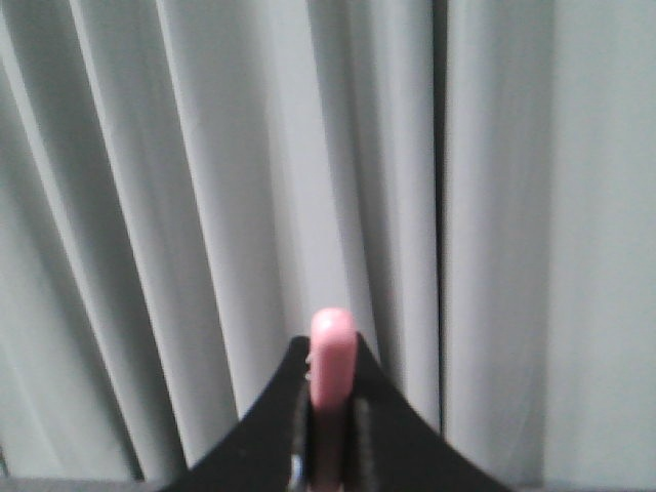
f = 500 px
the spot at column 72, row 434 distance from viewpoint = 66 cm
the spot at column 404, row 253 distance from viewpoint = 53 cm
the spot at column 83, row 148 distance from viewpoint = 56 cm
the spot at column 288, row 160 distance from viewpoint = 52 cm
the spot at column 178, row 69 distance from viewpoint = 48 cm
